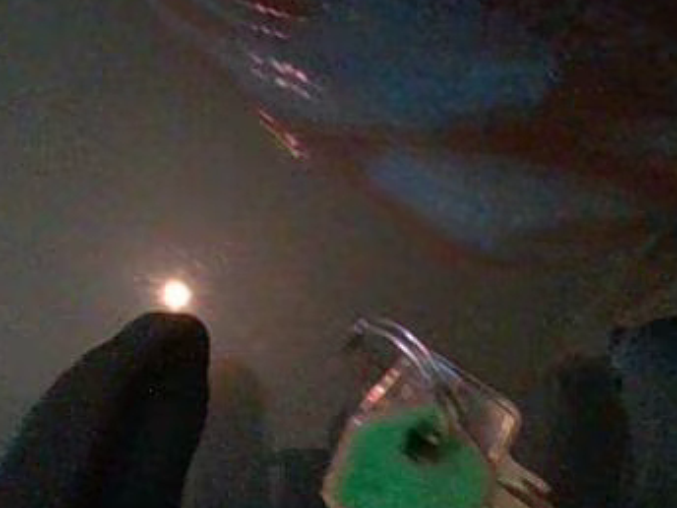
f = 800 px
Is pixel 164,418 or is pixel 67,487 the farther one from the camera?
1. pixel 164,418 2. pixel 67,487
1
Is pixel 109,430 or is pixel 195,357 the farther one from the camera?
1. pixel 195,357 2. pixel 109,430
1
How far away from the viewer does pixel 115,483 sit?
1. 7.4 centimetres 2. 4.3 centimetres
1
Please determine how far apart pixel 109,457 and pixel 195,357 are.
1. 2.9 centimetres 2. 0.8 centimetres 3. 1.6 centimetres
1
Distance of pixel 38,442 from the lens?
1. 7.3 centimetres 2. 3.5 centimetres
1
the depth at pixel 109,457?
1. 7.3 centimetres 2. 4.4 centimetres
1
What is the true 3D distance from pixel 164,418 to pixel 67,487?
2.1 centimetres
